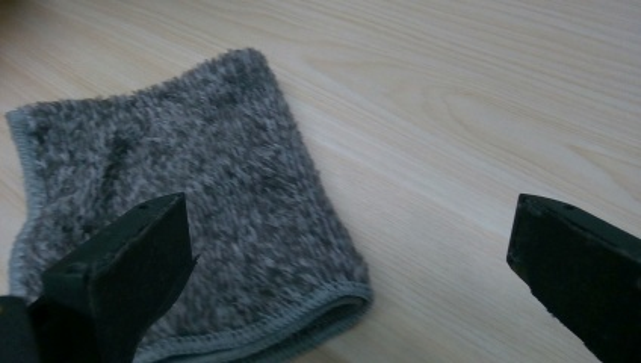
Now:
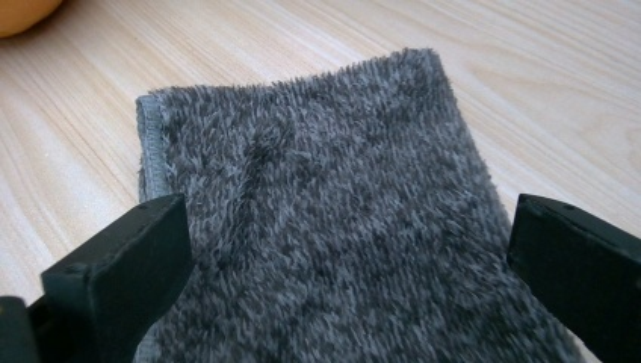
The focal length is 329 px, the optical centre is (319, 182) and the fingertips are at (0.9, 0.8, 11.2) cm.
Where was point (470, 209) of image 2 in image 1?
[277, 156]
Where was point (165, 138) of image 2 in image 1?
[33, 141]
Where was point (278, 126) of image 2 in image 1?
[138, 123]
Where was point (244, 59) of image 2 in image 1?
[114, 76]
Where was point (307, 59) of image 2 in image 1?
[165, 68]
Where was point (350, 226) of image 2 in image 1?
[186, 183]
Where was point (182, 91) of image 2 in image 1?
[47, 105]
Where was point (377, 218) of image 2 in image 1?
[207, 174]
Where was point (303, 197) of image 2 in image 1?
[154, 170]
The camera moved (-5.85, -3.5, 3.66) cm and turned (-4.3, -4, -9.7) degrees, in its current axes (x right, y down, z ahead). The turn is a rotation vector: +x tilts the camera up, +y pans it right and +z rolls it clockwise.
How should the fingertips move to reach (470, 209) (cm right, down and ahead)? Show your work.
Same point in image 1: (277, 156)
Lens distortion: small
Without the rotation = (277, 156) rotated by (4.3, 4, 9.7) degrees = (307, 126)
Disparity in x = 307 - 470 = -163 px
Pixels from centre = 307 - 319 = -12 px
Depth = (focal length * move right - pixels from centre * move ahead) / disparity = (329 * (-5.85) - (-12) * 3.66) / (-163) = (-1924.65 - (-43.92)) / (-163) = -1880.73 / (-163) = 11.5 cm
Right of the camera = (x - centre x) * depth / focal length = (470 - 319) * 11.5 / 329 = 5.3 cm
Down from the camera = (y - centre y) * depth / focal length = (209 - 182) * 11.5 / 329 = 0.9 cm
From the fingertips = (right, down, depth) - fingertips = (5.3, 0.9, 11.5) - (0.9, 0.8, 11.2) = (4.4, 0.1, 0.3) cm
If I closed now, would that point be between the fingertips? maybe
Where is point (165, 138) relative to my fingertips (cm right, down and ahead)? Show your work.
Same point in image 1: (33, 141)
Lens distortion: small
Without the rotation = (33, 141) rotated by (4.3, 4, 9.7) degrees = (79, 75)
Disparity in x = 79 - 165 = -86 px
Pixels from centre = 79 - 319 = -240 px
Depth = (focal length * move right - pixels from centre * move ahead) / disparity = (329 * (-5.85) - (-240) * 3.66) / (-86) = (-1924.65 - (-878.4)) / (-86) = -1046.25 / (-86) = 12.2 cm
Right of the camera = (x - centre x) * depth / focal length = (165 - 319) * 12.2 / 329 = -5.7 cm
Down from the camera = (y - centre y) * depth / focal length = (138 - 182) * 12.2 / 329 = -1.6 cm
From the fingertips = (right, down, depth) - fingertips = (-5.7, -1.6, 12.2) - (0.9, 0.8, 11.2) = (-6.6, -2.4, 1.0) cm
If I closed now, would that point be between the fingertips? no
